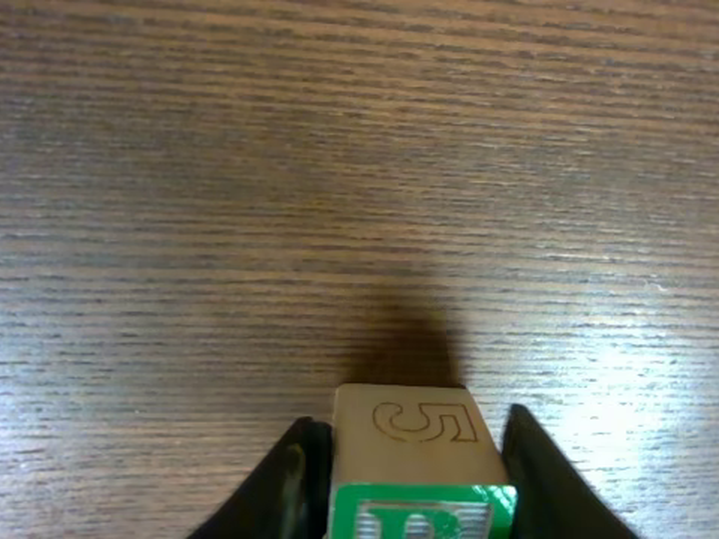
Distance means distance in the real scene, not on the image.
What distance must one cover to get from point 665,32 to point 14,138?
0.125 meters

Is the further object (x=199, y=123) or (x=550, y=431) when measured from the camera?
(x=550, y=431)

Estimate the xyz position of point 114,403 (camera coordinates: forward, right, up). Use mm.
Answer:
(108, -52, -29)

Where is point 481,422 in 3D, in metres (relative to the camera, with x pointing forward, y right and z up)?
(0.094, 0.024, -0.030)

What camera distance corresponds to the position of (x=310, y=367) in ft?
0.351

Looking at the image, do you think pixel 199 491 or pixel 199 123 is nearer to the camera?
pixel 199 123

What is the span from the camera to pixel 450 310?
10.4cm

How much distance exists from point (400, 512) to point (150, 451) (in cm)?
6.2

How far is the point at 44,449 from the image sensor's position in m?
0.110

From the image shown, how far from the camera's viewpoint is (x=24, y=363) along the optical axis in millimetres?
104

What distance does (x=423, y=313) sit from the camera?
4.11 inches

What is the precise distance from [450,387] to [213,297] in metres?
0.055

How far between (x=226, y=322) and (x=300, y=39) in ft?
0.188

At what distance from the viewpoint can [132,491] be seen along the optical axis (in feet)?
0.373

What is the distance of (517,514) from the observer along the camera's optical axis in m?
0.076

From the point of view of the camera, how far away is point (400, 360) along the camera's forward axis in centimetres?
10.7

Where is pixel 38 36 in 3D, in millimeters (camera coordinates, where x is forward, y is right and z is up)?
(88, -55, 40)

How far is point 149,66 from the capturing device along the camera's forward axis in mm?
90
